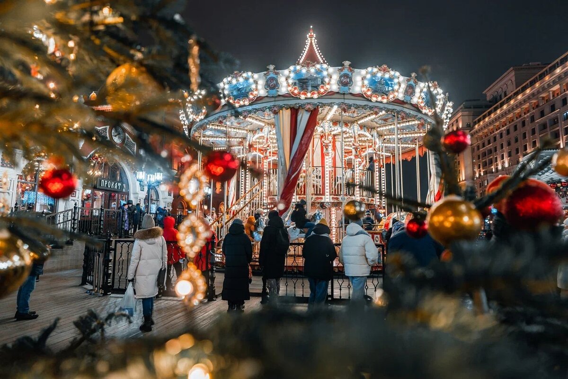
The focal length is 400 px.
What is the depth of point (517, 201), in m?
0.574
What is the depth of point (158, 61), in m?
0.715
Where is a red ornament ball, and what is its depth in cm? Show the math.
Pixel: (533, 207)
Endpoints: (505, 209), (562, 204)
Span in pixels = √((562 − 505)² + (209 − 204)²) = 57 px
True span ≈ 8.1 cm
Distance = focal length × true span / span in pixels = 400 × 8.1 / 57 = 56.8 cm
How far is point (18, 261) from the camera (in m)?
0.597
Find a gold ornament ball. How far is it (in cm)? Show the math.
Pixel: (454, 220)
Endpoints: (426, 220), (483, 220)
Span in pixels = 483 − 426 = 57 px
True span ≈ 7.3 cm
Distance = focal length × true span / span in pixels = 400 × 7.3 / 57 = 51.2 cm
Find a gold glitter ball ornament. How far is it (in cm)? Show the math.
Pixel: (130, 87)
Endpoints: (107, 94), (154, 80)
Span in pixels = √((154 − 107)² + (94 − 80)²) = 49 px
True span ≈ 8.8 cm
Distance = focal length × true span / span in pixels = 400 × 8.8 / 49 = 71.8 cm
